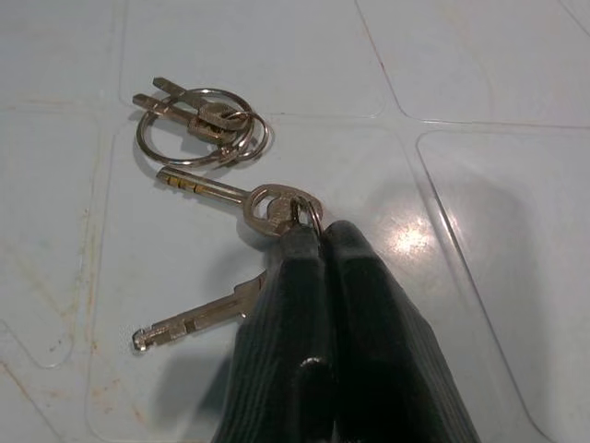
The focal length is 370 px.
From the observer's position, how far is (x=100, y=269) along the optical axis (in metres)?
0.103

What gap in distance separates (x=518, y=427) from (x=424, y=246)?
5.1 centimetres

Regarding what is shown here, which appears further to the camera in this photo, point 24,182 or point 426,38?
point 426,38

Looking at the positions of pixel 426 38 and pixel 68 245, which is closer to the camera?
pixel 68 245

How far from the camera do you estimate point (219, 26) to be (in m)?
0.163

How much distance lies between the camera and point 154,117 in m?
0.134

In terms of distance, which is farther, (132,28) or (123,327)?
(132,28)

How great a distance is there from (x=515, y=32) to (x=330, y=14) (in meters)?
0.094

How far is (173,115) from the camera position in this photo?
0.130 m

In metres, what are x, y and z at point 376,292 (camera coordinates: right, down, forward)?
(0.015, 0.014, 0.069)

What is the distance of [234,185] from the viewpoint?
12.2cm

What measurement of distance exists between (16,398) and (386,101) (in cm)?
15.0

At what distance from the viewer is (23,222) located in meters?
0.109

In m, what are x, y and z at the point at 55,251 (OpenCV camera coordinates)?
(-0.068, 0.009, 0.105)

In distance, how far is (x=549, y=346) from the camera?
102 millimetres

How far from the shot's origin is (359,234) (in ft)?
0.314

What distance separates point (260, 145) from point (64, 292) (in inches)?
2.85

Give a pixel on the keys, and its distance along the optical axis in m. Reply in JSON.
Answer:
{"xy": [241, 189], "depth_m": 0.120}
